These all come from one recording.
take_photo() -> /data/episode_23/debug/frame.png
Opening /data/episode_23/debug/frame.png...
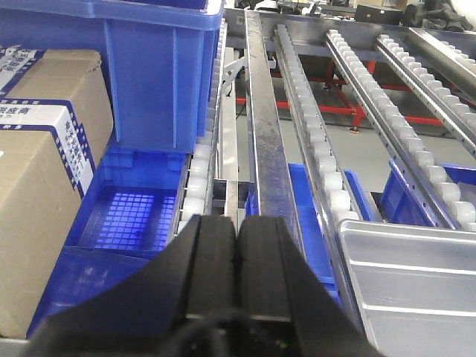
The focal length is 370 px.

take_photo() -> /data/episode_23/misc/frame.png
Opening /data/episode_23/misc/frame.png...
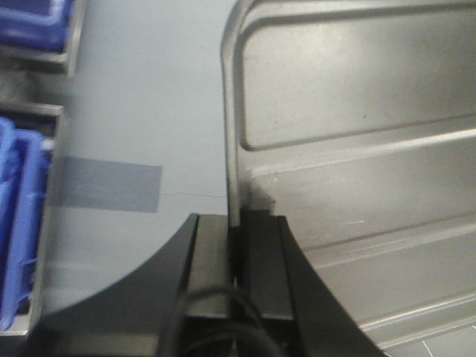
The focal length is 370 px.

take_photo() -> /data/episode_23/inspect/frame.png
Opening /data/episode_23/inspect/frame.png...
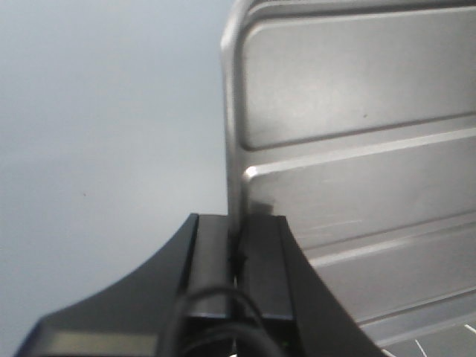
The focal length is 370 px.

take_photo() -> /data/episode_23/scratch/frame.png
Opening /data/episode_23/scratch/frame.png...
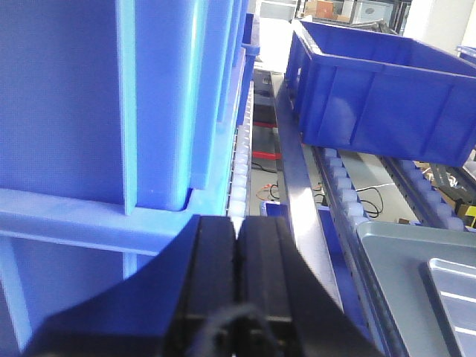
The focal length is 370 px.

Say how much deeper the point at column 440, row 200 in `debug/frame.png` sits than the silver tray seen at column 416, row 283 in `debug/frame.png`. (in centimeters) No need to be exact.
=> 12 cm
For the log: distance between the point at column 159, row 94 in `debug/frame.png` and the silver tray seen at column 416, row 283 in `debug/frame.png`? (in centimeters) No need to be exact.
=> 31 cm
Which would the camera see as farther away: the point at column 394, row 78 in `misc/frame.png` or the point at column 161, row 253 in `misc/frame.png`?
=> the point at column 394, row 78 in `misc/frame.png`
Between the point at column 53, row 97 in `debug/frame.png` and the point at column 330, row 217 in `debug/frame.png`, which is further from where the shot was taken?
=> the point at column 330, row 217 in `debug/frame.png`
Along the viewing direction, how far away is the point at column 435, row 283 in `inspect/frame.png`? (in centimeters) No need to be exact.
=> 18 cm
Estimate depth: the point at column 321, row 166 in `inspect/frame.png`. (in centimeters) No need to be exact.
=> 14 cm
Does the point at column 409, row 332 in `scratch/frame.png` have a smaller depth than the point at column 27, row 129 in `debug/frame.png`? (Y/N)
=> N
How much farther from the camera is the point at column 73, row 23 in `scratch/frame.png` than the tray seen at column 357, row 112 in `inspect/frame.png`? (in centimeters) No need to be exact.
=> 4 cm
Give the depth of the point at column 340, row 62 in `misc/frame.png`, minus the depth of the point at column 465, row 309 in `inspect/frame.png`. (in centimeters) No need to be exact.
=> -4 cm
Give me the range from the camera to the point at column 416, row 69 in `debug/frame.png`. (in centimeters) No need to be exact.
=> 84 cm
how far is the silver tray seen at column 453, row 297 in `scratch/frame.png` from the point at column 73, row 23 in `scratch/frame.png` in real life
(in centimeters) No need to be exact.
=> 41 cm
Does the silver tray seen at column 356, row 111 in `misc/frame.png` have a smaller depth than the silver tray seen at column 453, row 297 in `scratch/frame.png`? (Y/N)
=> Y
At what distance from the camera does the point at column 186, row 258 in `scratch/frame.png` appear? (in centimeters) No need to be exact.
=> 9 cm
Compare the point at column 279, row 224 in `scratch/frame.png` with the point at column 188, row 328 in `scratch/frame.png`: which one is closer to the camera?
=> the point at column 188, row 328 in `scratch/frame.png`
